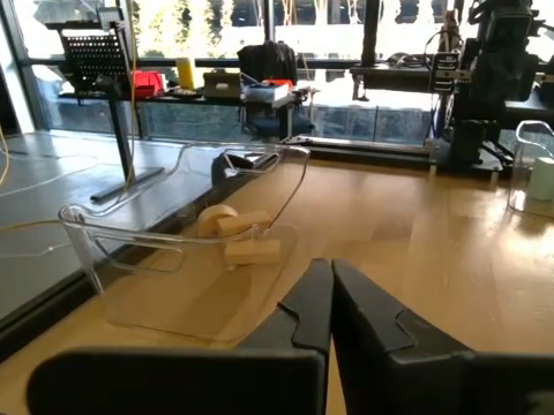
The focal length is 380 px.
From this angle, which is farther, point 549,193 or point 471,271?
point 549,193

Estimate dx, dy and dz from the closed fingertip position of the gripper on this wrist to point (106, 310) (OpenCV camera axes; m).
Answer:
(-0.181, 0.080, 0.260)

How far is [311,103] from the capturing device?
2.451 meters

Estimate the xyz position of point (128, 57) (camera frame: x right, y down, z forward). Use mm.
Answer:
(-742, -756, 1911)

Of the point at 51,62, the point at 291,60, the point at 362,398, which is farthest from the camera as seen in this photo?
the point at 51,62

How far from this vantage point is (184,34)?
10.111ft

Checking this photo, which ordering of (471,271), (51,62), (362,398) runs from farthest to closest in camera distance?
(51,62)
(471,271)
(362,398)

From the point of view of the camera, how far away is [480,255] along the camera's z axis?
43.6 centimetres

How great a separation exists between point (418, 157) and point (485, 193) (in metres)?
0.179

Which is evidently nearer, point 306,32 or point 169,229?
point 169,229

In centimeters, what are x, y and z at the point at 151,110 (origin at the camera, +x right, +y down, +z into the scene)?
(-112.6, -88.0, 343.4)

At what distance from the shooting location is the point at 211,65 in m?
3.100

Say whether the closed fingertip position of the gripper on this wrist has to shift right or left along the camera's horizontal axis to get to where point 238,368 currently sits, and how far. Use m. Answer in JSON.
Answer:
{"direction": "left", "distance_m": 0.019}

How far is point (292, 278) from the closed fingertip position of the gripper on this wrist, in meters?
0.303

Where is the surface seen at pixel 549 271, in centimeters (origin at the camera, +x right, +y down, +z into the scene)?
(30.7, 7.2, 40.0)

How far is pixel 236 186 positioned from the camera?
670 mm

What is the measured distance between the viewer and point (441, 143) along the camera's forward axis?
784 millimetres

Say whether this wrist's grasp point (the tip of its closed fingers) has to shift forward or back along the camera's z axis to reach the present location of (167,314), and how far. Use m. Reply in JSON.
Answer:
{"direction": "forward", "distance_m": 0.251}

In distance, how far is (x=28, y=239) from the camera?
1969mm

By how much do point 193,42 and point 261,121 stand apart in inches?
44.54

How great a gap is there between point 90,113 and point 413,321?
3969 millimetres

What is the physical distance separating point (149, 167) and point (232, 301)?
2.624m

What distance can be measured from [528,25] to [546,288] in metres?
0.350

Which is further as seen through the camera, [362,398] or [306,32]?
[306,32]

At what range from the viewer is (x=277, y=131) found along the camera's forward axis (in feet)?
7.924

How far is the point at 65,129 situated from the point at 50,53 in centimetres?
67.7

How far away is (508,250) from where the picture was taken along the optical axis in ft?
1.461
